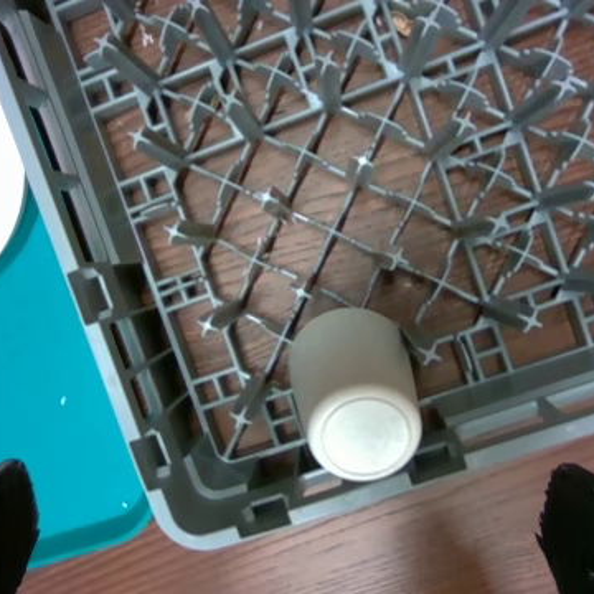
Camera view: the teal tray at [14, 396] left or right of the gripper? left
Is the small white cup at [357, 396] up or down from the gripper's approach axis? down
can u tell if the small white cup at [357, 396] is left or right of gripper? right
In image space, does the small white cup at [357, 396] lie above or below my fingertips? above
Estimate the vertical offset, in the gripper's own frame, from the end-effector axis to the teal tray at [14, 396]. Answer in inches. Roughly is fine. down 6 inches
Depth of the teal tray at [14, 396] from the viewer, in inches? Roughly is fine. around 16 inches
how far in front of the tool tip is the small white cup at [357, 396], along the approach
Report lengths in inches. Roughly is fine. around 5 inches
